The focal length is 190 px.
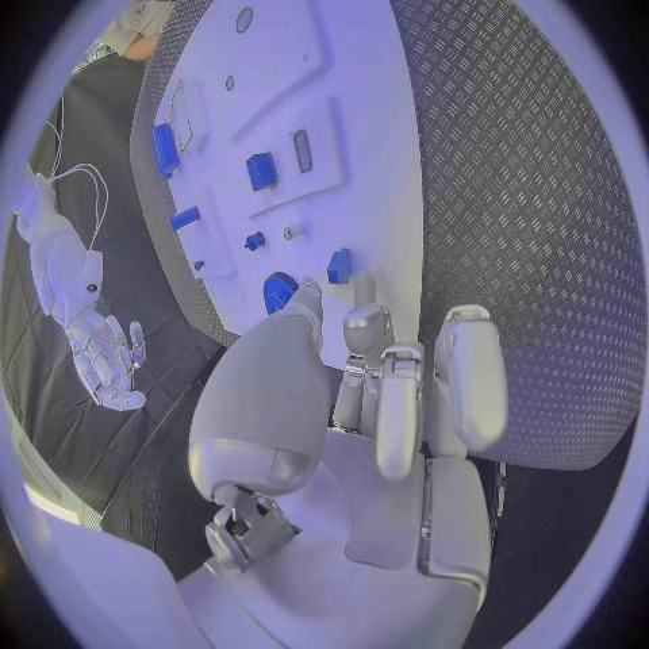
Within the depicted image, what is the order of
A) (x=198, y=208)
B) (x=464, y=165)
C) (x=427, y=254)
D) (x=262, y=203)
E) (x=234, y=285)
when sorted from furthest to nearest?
(x=234, y=285) > (x=198, y=208) > (x=262, y=203) > (x=427, y=254) > (x=464, y=165)

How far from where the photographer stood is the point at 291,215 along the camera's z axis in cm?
14.9

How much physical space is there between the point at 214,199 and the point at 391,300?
22.1 cm

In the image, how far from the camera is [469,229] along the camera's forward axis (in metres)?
0.091

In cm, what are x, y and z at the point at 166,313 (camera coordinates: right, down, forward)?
(-91.5, -5.8, 82.0)

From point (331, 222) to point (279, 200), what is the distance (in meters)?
0.048

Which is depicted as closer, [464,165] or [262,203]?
[464,165]

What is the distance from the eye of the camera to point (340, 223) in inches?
5.19

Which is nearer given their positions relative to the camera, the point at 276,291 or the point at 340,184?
the point at 340,184

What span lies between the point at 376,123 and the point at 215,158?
0.173 meters

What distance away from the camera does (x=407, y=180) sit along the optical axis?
9.3cm

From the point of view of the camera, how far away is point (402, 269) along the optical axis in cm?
12.5

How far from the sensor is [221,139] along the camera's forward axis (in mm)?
134

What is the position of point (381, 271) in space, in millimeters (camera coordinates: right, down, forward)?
(41, -33, 134)

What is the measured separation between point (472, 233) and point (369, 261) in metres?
0.076

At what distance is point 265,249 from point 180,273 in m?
0.377

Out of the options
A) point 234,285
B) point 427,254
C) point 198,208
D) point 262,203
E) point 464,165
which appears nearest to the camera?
point 464,165

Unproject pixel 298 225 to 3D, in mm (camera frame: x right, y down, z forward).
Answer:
(-25, -68, 147)

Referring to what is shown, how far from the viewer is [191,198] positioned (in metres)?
0.201

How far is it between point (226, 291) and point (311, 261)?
197 mm

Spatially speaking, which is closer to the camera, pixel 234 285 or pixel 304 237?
pixel 304 237

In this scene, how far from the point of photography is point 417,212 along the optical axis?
0.329 feet

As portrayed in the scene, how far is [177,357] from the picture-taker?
2.948 ft
